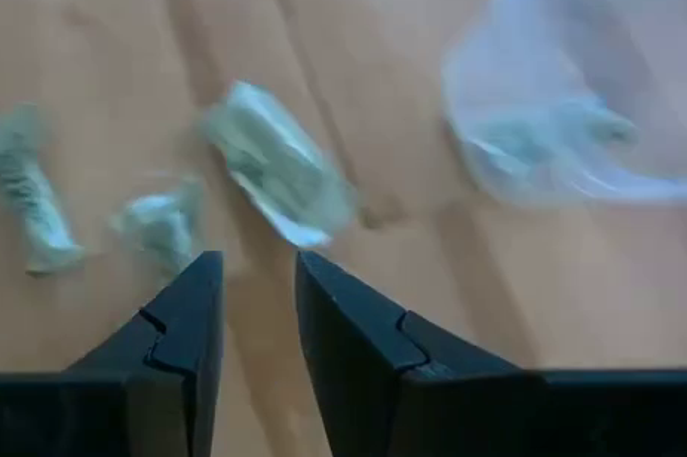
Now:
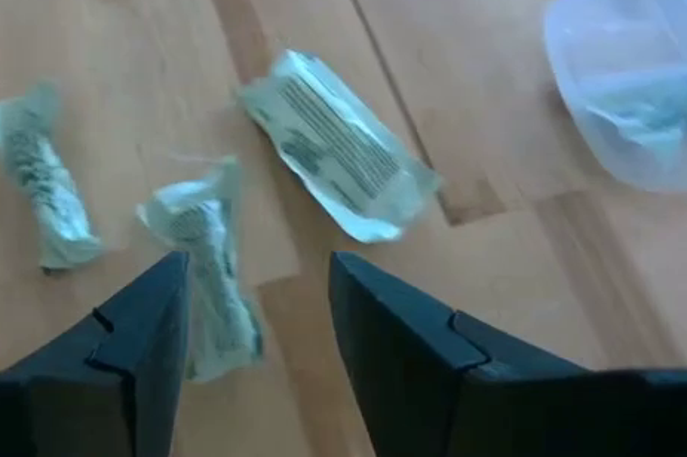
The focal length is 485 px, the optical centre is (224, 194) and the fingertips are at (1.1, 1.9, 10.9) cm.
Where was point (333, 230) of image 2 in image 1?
[275, 236]
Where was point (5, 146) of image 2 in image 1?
out of view
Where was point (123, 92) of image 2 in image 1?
[93, 112]
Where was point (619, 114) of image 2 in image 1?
[491, 143]
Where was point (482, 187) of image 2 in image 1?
[391, 200]
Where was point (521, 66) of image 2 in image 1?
[425, 99]
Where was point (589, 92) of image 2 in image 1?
[473, 127]
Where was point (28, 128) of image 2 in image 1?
[14, 148]
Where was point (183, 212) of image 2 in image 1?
[154, 223]
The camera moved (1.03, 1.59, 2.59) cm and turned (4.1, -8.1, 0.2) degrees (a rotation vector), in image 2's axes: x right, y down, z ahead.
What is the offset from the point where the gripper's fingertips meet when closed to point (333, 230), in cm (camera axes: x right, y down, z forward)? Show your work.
Match in image 1: (275, 236)
Lens distortion: small
Corrected for the turn = (275, 236) rotated by (-4.1, 8.1, -0.2) degrees = (347, 273)
Parallax in y = 273 - 230 = 43 px
Pixels from centre = 273 - 194 = 79 px
Depth = (focal length * move down - pixels from centre * move ahead) / parallax = (485 * 1.59 - 79 * 2.59) / 43 = (771.15 - 204.61) / 43 = 566.54 / 43 = 13.2 cm
Right of the camera = (x - centre x) * depth / focal length = (333 - 224) * 13.2 / 485 = 3.0 cm
Down from the camera = (y - centre y) * depth / focal length = (230 - 194) * 13.2 / 485 = 1.0 cm
From the fingertips = (right, down, depth) - fingertips = (3.0, 1.0, 13.2) - (1.1, 1.9, 10.9) = (1.9, -0.9, 2.3) cm
If I closed now, would that point be between the fingertips? no
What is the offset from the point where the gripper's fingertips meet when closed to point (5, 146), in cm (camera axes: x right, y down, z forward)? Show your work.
Match in image 1: out of view, so can't triangulate
Depth ≈ 14.1 cm
Right of the camera = (x - centre x) * depth / focal length = (5 - 224) * 14.1 / 485 = -6.4 cm
Down from the camera = (y - centre y) * depth / focal length = (146 - 194) * 14.1 / 485 = -1.4 cm
From the fingertips = (right, down, depth) - fingertips = (-6.4, -1.4, 14.1) - (1.1, 1.9, 10.9) = (-7.5, -3.3, 3.2) cm
If I closed now, would that point be between the fingertips? no
